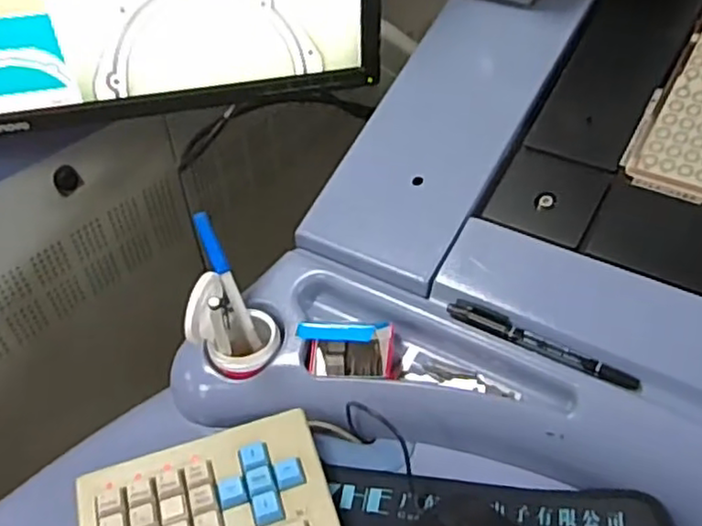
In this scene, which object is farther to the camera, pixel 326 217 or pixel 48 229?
pixel 48 229

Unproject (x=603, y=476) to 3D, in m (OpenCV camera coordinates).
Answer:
(0.169, 0.143, 0.431)

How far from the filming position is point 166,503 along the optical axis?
16.87 inches

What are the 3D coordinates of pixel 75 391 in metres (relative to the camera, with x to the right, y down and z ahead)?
(-0.399, 0.193, 0.997)

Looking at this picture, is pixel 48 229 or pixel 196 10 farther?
pixel 48 229

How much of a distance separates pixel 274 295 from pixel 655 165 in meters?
0.303

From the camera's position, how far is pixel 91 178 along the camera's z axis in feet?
2.946

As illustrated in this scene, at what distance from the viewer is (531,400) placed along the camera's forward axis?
1.476 ft

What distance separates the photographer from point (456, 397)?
18.44 inches

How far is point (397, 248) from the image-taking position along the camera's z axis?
52.6 centimetres

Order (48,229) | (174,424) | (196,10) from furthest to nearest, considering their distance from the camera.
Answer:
1. (48,229)
2. (196,10)
3. (174,424)

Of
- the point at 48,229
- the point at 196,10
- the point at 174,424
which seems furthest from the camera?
the point at 48,229

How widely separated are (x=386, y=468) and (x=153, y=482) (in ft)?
0.517

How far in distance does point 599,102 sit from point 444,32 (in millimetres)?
155

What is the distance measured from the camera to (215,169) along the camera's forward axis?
106.3 cm

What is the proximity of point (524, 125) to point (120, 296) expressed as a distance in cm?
67.6

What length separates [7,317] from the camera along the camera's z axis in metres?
0.878

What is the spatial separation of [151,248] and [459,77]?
592 mm

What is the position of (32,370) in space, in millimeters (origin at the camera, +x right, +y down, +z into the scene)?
(-431, 150, 935)

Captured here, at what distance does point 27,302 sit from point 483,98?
645mm

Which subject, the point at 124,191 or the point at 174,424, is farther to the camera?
the point at 124,191

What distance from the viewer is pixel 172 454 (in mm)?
455

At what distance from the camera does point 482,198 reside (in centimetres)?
52.6
